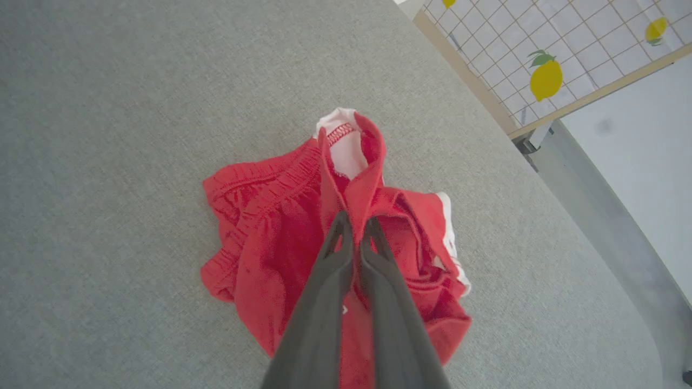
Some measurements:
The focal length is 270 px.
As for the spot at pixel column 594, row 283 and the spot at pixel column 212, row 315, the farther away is the spot at pixel column 594, row 283.
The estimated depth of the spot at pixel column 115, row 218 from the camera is 174 mm.
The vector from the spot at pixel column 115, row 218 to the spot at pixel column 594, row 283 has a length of 484 mm.
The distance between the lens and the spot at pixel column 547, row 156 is 861 mm.
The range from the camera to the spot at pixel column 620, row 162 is 763 mm.
